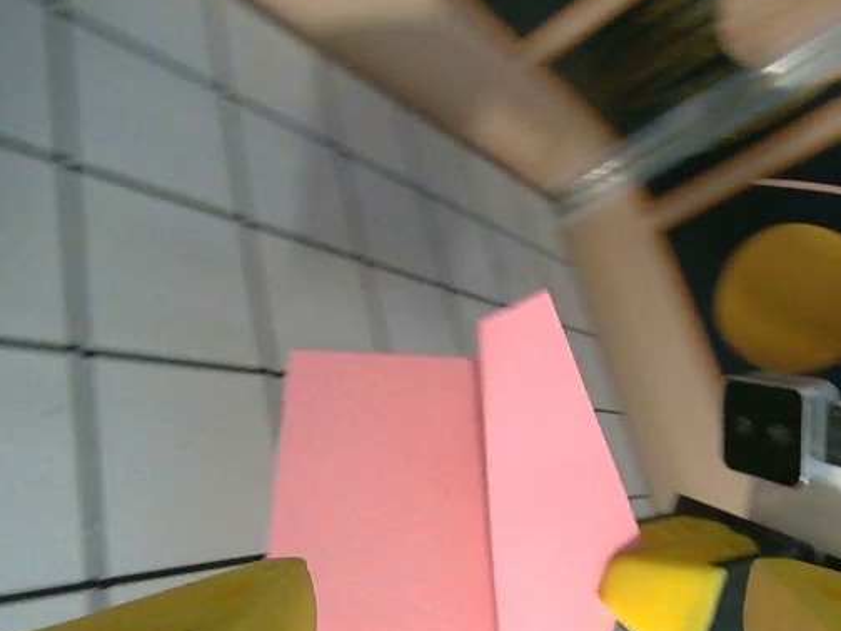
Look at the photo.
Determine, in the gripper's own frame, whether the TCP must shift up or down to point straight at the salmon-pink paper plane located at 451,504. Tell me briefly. It's down.
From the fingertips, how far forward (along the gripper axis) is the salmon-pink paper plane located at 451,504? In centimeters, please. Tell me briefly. 11.0 centimetres forward.
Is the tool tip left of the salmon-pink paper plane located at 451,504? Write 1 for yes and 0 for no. 0
